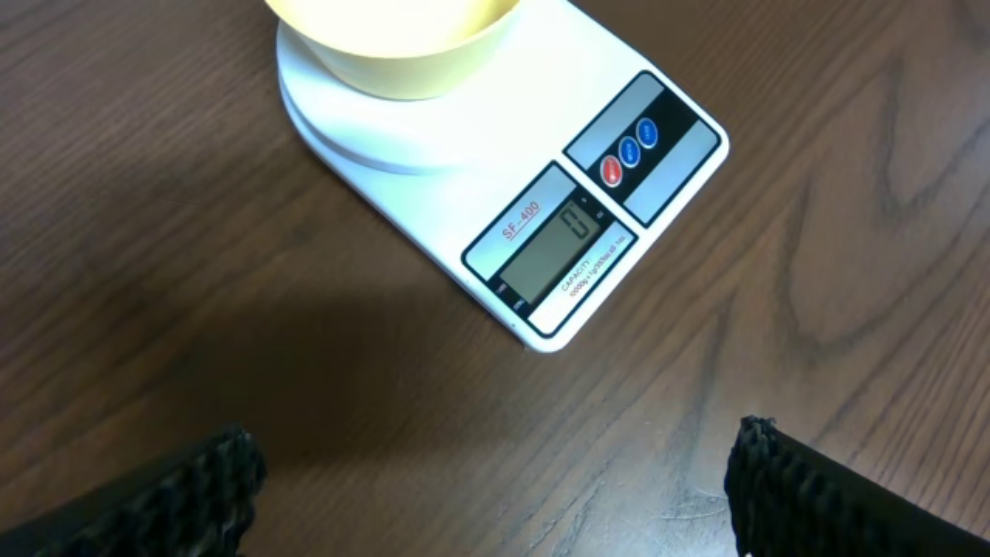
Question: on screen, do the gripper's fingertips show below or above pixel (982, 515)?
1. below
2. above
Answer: 2

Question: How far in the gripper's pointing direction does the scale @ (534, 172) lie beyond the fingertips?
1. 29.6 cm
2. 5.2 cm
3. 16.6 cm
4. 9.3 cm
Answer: 3

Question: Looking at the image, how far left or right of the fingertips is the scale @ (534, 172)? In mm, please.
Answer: right by 17 mm

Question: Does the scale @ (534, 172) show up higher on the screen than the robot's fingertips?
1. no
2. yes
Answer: 2

